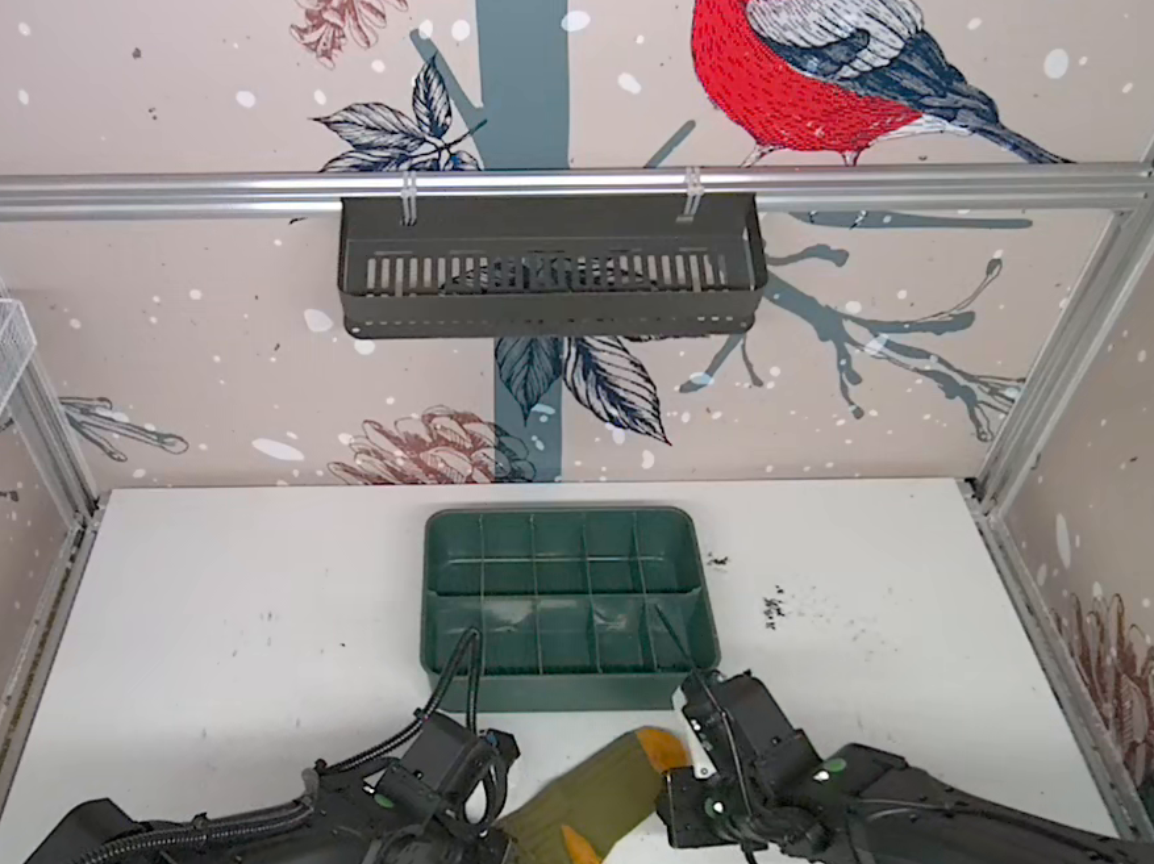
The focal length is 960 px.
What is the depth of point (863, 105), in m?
0.907
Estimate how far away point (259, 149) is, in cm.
92.4
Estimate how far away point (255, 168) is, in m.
0.939
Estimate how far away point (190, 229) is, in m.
0.999
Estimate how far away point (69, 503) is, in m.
1.235
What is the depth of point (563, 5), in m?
0.850
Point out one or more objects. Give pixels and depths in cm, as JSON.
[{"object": "black hanging wire basket", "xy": [413, 266], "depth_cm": 95.2}]
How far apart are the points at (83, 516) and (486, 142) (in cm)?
70.9
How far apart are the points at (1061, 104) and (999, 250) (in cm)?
15.7
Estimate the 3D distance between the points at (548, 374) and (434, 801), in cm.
61.0
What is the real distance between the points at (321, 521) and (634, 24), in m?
0.669
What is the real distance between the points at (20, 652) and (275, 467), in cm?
37.6
